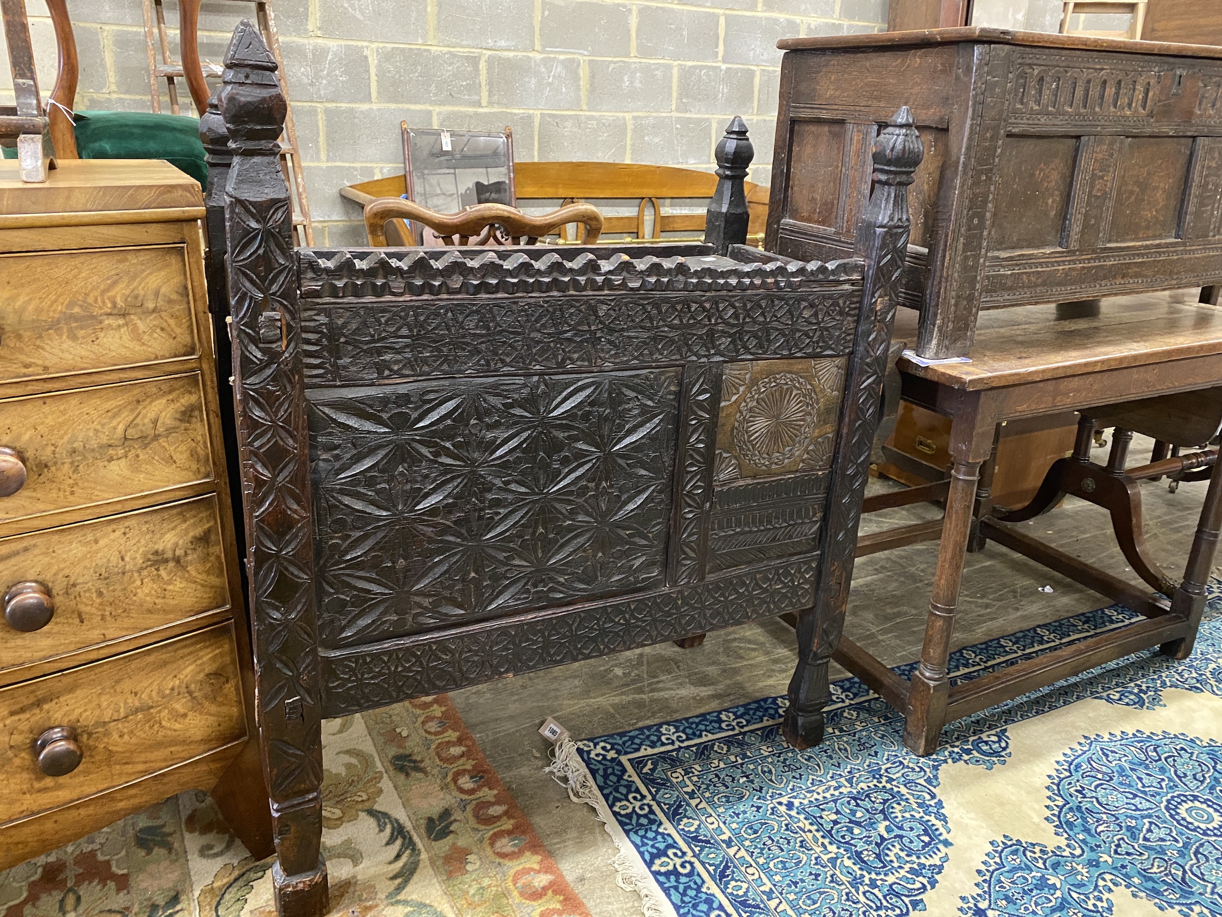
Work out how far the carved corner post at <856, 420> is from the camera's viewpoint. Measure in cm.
215.1 centimeters

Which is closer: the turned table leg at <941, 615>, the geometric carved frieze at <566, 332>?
The geometric carved frieze

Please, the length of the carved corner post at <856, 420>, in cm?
111.3 centimeters

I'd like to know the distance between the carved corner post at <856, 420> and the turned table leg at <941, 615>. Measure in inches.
17.4 inches

